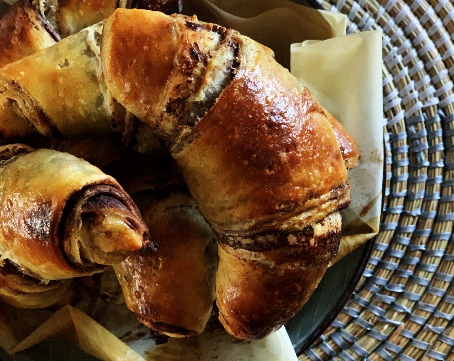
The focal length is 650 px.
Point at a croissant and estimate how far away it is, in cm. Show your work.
Pixel: (237, 156)
Opposite edges: (160, 13), (310, 293)
Span in the image = √((310 - 160)² + (293 - 13)²) = 318 px
Real span ≈ 11.5 cm
Depth = focal length × real span / span in the image = 650 × 11.5 / 318 = 23.5 cm
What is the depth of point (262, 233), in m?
0.242
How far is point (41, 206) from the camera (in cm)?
22.6
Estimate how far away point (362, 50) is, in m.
0.303
